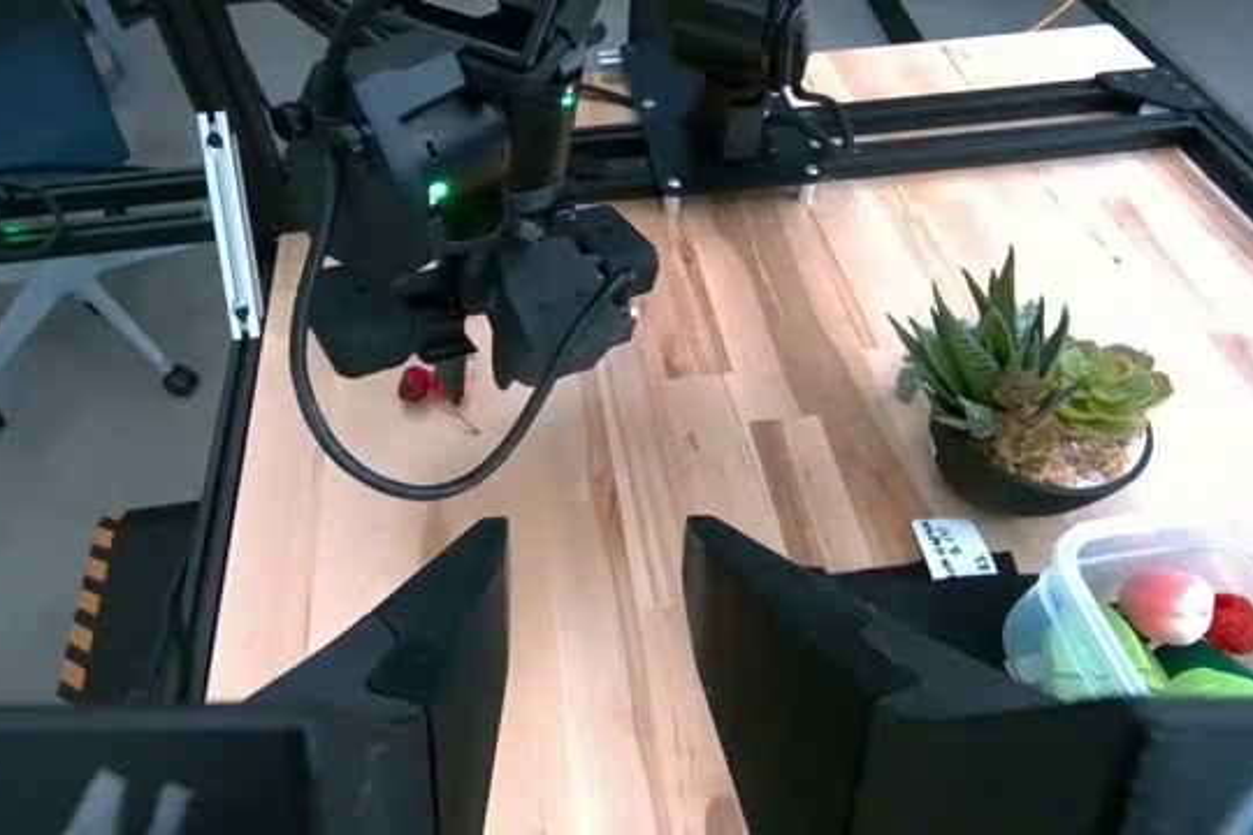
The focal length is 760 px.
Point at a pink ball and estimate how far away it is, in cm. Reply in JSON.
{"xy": [1165, 599], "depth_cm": 33.1}
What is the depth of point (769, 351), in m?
0.500
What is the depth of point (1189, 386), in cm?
46.9
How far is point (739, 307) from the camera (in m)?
0.525
